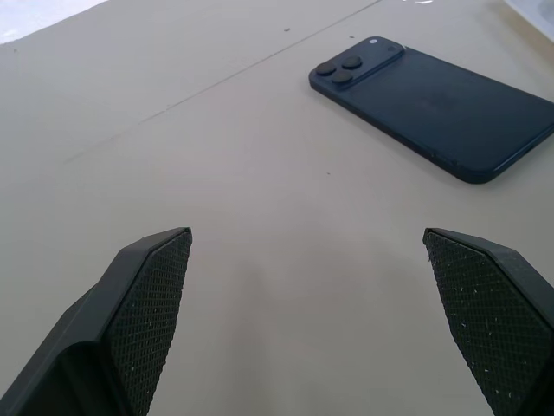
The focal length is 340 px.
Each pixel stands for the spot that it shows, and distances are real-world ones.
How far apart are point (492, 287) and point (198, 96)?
270 millimetres

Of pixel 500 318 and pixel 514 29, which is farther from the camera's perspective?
pixel 514 29

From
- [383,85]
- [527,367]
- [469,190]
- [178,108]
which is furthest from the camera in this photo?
[178,108]

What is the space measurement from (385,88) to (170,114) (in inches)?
6.66

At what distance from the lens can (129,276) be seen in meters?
0.067

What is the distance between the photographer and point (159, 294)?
0.076 m

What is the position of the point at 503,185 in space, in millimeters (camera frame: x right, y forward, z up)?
(116, 173, 12)

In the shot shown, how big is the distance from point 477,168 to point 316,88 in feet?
0.425

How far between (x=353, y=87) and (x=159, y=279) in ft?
0.692

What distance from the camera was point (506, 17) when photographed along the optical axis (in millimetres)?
260

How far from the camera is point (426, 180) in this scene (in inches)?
7.26

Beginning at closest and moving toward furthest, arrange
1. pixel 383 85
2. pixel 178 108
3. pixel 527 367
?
pixel 527 367 < pixel 383 85 < pixel 178 108

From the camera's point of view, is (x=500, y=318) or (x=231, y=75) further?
(x=231, y=75)

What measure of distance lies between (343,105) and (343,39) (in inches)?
3.66

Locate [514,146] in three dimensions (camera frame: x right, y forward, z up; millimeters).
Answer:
(128, 183, 34)

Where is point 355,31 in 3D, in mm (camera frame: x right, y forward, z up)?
(69, 297, 156)

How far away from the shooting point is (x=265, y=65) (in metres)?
0.296

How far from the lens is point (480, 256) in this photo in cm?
7.4

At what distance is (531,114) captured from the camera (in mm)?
193

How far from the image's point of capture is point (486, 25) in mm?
260

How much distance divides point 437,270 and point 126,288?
0.080m

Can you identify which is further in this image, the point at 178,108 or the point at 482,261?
the point at 178,108

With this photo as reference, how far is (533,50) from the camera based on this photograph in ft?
0.755
